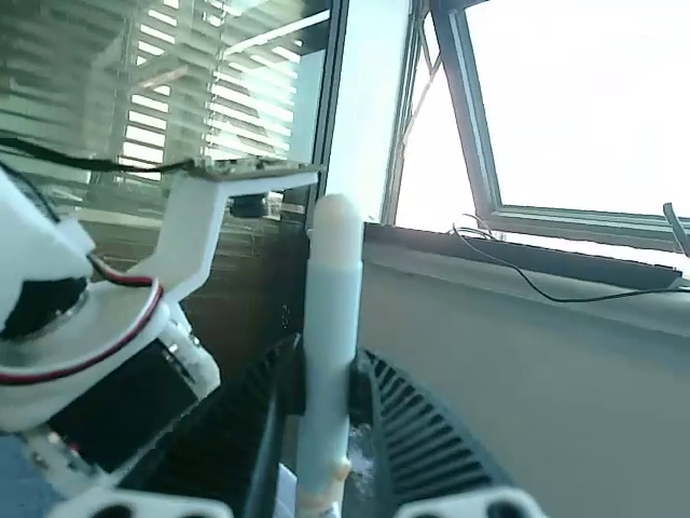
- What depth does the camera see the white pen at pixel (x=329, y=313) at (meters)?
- It's 0.107 m away.
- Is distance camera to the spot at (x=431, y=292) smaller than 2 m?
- Yep
